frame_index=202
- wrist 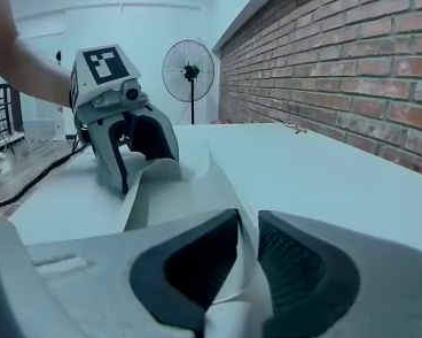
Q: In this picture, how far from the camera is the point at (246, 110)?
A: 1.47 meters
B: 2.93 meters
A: A
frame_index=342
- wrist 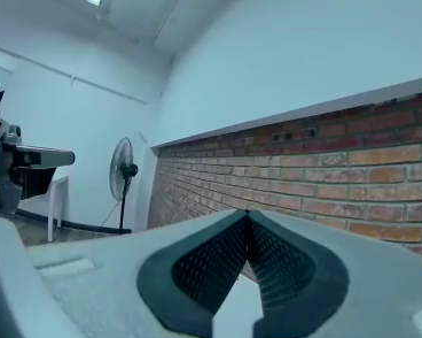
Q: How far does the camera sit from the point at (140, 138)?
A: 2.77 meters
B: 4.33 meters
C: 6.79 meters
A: A
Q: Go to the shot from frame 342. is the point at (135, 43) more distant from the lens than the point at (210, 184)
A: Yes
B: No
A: A
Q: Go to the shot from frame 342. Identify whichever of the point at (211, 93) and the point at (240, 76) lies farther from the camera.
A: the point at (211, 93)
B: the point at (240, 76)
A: A
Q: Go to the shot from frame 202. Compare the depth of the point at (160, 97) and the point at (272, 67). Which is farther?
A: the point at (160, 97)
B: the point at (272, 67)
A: A
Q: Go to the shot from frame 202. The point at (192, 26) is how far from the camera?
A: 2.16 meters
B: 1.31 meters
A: A
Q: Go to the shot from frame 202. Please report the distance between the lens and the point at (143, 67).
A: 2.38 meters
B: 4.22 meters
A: A
